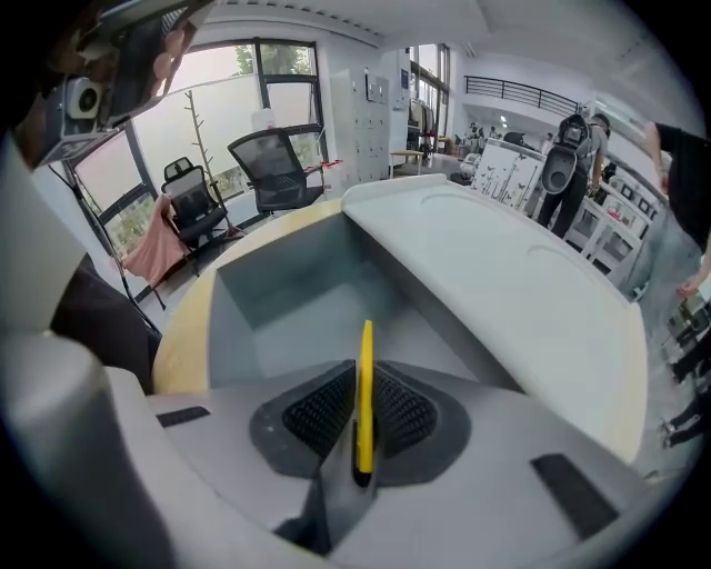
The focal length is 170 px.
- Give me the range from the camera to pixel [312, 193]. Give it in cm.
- Approximately 131.5 cm.
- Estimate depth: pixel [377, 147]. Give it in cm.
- Its depth is about 244.9 cm.
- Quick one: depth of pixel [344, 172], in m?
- That's 2.622 m.
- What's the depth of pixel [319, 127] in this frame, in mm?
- 2268 mm from the camera.
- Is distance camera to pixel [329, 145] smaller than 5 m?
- yes
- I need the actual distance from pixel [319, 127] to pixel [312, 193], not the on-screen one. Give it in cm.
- That's roughly 215.6 cm.
